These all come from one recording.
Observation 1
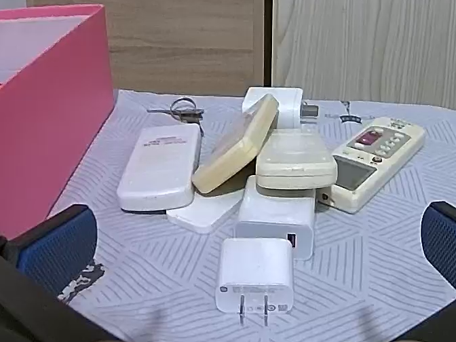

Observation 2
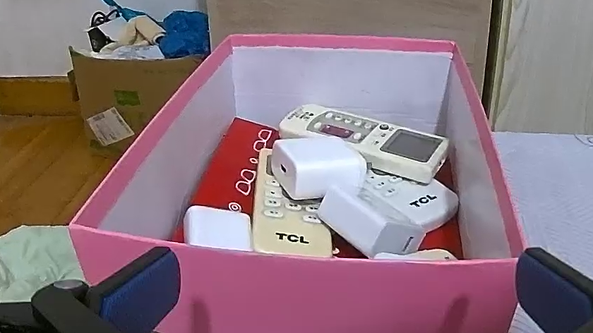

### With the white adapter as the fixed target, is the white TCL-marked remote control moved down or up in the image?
down

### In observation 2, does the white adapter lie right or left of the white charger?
left

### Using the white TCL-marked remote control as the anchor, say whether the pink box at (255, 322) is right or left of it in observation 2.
left

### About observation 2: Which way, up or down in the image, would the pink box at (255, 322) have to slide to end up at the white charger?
up

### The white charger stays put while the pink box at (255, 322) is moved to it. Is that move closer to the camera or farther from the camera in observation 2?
farther

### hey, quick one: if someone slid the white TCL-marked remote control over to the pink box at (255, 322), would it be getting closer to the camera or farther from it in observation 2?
closer

